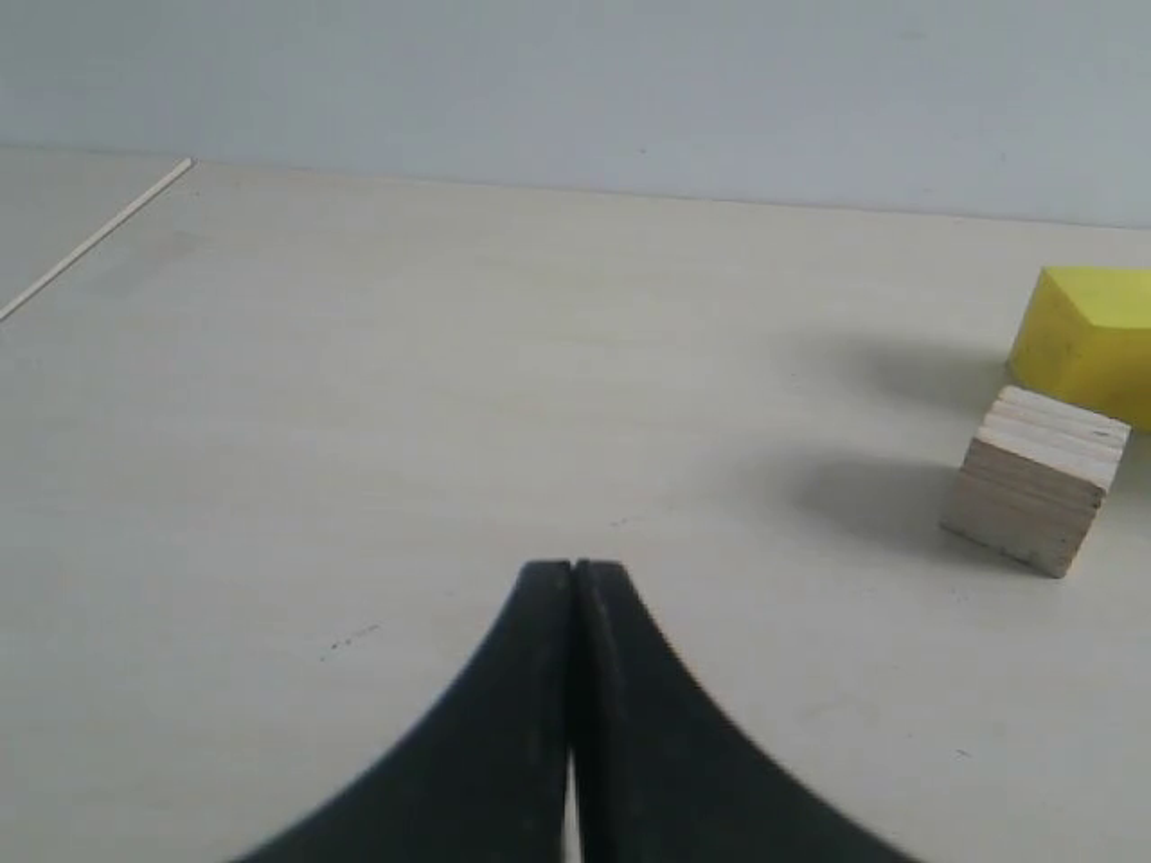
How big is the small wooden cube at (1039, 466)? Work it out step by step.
Actual size ≈ 6.6 cm
Endpoints: (1001, 552), (1067, 405)
Apparent size = √((1067 - 1001)² + (552 - 405)²) = 161 px
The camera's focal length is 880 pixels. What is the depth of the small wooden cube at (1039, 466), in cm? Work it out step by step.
Distance = focal length · actual size / apparent size = 880 · 6.6 / 161 = 36.1 cm
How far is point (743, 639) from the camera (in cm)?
33.2
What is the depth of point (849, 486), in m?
0.403
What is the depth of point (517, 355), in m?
0.484
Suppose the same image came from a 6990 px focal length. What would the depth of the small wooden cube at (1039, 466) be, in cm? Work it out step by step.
Distance = focal length · actual size / apparent size = 6990 · 6.6 / 161 = 286.5 cm
